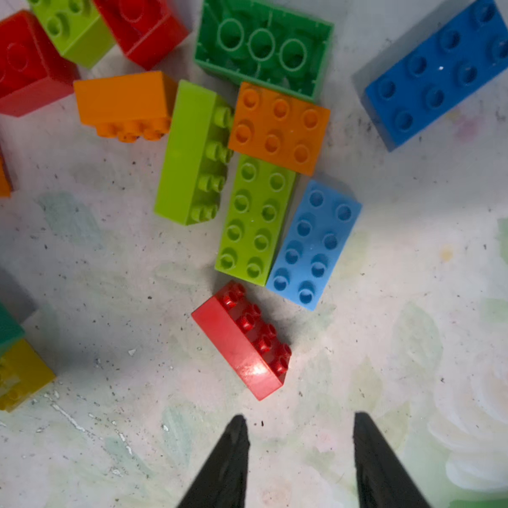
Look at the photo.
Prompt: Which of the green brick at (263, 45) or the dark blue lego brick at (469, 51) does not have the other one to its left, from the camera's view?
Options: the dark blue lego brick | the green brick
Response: the green brick

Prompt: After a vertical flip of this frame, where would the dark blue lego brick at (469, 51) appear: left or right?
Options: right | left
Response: right

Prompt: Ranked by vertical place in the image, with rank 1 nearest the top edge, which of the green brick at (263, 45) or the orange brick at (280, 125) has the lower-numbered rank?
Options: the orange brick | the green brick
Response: the green brick

